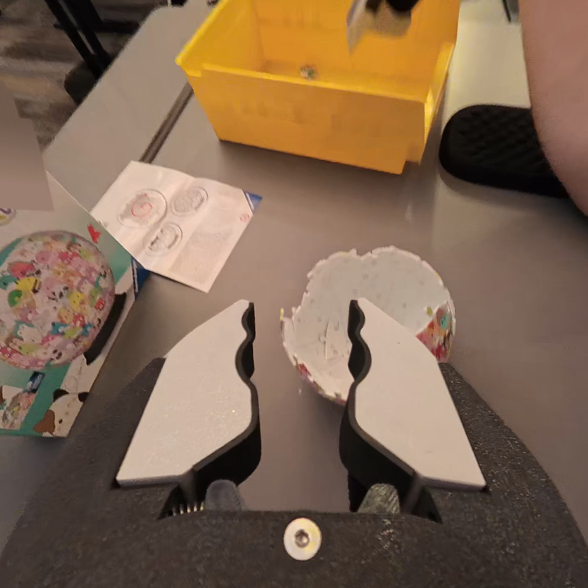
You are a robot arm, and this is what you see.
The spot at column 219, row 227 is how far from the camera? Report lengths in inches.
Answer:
15.7 inches
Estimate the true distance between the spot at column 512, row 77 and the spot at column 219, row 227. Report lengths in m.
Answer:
0.477 metres
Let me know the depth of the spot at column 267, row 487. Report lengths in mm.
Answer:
257 millimetres
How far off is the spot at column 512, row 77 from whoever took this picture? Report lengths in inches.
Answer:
18.5 inches
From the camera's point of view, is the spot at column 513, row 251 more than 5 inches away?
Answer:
yes
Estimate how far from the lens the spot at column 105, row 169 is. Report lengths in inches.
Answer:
18.5 inches
